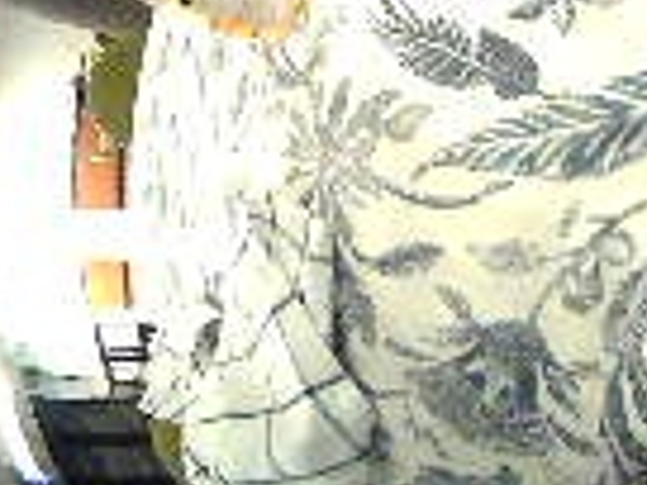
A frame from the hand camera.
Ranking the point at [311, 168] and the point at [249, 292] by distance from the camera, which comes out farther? the point at [249, 292]
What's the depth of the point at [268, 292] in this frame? approximately 27.0 cm
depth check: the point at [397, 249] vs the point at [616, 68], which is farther the point at [397, 249]
